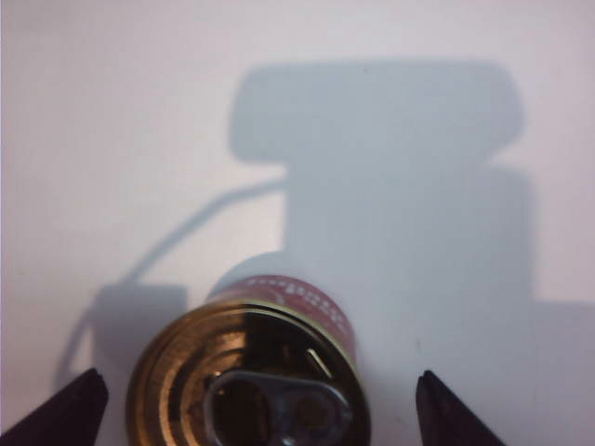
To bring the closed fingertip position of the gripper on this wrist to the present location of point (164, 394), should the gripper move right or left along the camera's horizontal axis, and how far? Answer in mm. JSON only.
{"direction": "left", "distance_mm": 23}

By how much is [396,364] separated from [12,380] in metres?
0.125

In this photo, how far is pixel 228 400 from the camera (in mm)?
95

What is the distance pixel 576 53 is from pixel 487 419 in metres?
0.107

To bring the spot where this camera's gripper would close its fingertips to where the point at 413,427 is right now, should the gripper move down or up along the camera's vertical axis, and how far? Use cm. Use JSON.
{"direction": "down", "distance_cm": 2.5}

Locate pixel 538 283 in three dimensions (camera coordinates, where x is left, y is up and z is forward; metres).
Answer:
(-0.067, -0.018, 0.121)

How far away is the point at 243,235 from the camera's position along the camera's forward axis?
0.423 ft

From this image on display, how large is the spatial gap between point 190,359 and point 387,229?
6.5 cm

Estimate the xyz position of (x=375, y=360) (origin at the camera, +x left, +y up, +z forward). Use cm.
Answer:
(-2.2, -4.2, 12.7)

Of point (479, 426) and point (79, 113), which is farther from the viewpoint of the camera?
point (79, 113)

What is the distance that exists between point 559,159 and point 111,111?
132 mm

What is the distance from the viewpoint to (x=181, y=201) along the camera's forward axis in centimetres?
13.0

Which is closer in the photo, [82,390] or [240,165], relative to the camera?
[82,390]

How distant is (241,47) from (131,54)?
0.034m

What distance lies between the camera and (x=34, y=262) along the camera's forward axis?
136 millimetres

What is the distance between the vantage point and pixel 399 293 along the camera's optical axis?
12.5cm

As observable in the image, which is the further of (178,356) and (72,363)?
(72,363)

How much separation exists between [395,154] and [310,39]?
42 millimetres

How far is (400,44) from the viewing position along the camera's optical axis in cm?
12.1

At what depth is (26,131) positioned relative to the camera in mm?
134

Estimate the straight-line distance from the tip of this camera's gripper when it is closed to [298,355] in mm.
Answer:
12

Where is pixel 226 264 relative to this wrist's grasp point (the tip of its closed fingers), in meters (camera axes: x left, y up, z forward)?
(0.015, 0.024, 0.034)

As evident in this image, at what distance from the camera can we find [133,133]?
0.428ft

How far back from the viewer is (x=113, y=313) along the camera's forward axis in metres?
0.135

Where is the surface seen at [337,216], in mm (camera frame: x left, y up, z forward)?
(-10, 2, 126)
